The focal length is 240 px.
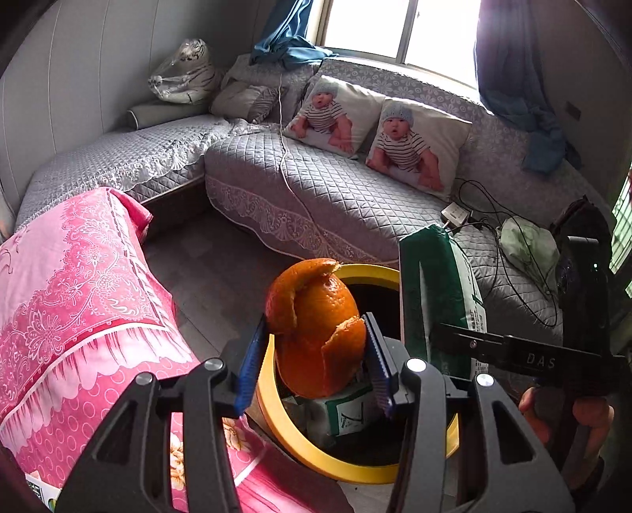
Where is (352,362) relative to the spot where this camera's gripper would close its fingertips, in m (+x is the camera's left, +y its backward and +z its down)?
(-0.016, 0.034, 0.011)

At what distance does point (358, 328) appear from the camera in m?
0.098

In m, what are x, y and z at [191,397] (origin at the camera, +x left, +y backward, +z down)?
(0.037, -0.057, 0.042)

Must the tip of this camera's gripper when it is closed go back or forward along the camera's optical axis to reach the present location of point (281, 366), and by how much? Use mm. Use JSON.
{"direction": "back", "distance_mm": 28}

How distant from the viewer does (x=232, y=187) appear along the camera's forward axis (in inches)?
34.19

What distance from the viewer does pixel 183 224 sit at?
1.109m

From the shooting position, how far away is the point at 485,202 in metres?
0.866

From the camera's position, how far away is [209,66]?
1225 millimetres

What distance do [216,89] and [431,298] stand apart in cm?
194.4

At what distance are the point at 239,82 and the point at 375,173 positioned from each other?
3.961 ft

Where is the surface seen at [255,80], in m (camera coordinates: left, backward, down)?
(0.392, -1.234, -1.142)

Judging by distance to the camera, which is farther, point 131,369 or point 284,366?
point 131,369

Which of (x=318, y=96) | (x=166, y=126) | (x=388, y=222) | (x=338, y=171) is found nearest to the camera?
(x=388, y=222)

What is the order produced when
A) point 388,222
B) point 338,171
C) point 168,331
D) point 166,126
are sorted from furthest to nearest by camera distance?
point 166,126
point 338,171
point 388,222
point 168,331

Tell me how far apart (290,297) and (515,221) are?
3.165 feet

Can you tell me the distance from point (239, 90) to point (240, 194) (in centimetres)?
94.8

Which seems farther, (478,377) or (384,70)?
(384,70)

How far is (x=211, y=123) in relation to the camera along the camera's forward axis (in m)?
1.147

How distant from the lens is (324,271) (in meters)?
0.109

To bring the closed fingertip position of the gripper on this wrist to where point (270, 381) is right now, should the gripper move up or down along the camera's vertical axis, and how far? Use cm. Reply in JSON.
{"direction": "down", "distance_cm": 8.0}

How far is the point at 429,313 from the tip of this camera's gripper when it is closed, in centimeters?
9.9

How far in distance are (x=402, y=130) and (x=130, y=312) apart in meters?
1.025

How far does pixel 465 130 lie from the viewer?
76.2 cm

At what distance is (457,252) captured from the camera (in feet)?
0.616

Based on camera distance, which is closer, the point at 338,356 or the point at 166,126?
the point at 338,356

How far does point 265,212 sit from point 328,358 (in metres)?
0.766

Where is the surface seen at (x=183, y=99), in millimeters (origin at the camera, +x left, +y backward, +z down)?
(894, -1198, -1060)
